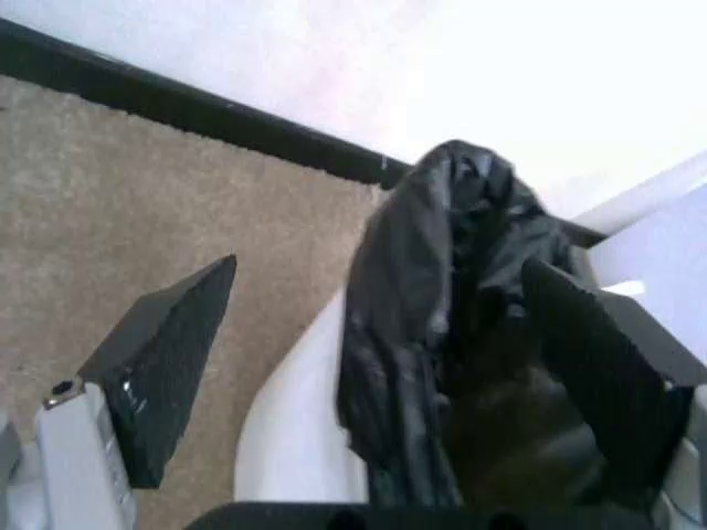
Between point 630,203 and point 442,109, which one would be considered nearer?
point 442,109

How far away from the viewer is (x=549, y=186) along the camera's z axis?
707 millimetres

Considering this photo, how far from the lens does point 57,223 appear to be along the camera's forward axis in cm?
33.6

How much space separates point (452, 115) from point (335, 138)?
0.17 m

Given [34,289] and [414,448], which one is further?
[34,289]

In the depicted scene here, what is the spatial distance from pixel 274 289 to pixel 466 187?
275mm

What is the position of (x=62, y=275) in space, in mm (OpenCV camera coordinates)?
(-265, 5, 324)

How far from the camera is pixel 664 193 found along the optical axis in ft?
2.61

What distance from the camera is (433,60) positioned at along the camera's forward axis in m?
0.44

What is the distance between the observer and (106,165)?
0.38 m

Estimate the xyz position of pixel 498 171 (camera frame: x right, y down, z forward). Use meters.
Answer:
(0.098, -0.047, 0.235)

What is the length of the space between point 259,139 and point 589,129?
1.753 feet

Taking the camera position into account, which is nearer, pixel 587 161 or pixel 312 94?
pixel 312 94

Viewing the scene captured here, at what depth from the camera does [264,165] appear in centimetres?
48.9

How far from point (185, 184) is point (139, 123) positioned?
73 millimetres

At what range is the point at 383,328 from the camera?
151mm

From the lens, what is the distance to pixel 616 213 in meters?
0.84
